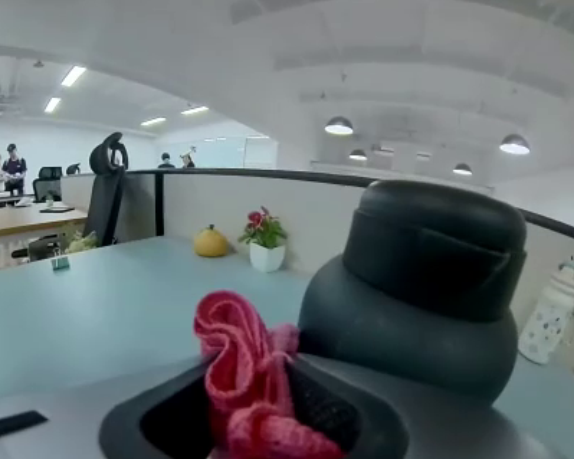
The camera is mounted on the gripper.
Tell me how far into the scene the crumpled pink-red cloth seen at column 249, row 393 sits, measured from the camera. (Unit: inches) ~2.9 in
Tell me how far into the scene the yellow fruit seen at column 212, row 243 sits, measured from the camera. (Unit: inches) ~22.6 in
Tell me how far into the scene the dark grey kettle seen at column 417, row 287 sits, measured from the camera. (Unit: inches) ~3.2 in
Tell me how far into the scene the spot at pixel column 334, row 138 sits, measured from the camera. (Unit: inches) ~237.7 in
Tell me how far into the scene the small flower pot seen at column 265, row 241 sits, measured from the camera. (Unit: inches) ~20.2 in
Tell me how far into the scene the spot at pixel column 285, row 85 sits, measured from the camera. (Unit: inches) ~166.3 in
